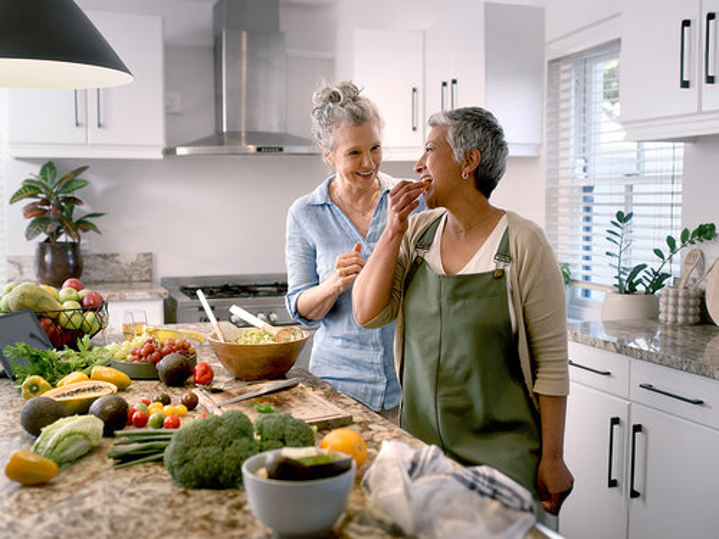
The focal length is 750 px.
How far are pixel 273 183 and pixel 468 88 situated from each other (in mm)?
1661

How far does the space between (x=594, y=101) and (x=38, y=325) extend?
2.79 metres

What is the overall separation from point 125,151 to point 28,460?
333 cm

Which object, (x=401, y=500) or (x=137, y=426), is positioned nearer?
(x=401, y=500)

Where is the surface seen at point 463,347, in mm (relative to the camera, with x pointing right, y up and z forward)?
(244, -182, 1768)

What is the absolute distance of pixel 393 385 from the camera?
2.12 meters

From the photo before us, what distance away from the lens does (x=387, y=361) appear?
6.99 ft

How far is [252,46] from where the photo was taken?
4555 millimetres

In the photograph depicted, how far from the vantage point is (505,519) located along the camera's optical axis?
1.02 metres

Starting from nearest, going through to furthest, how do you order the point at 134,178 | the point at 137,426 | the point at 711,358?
the point at 137,426 < the point at 711,358 < the point at 134,178

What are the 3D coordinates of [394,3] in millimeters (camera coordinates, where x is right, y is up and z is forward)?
(223, 1688, 4780)

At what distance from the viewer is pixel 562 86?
3.86 meters

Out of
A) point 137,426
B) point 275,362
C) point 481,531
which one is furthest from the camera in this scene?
point 275,362

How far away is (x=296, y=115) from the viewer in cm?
503

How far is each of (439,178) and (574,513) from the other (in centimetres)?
172

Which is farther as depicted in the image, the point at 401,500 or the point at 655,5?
the point at 655,5

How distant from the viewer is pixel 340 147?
2.17m

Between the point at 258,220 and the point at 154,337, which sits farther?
the point at 258,220

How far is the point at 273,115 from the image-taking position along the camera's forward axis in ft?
15.3

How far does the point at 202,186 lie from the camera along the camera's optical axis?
488 cm

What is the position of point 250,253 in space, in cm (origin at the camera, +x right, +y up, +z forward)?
(-72, 11, 502)

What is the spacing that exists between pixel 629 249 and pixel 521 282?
2003 mm

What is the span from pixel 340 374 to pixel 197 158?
10.1ft
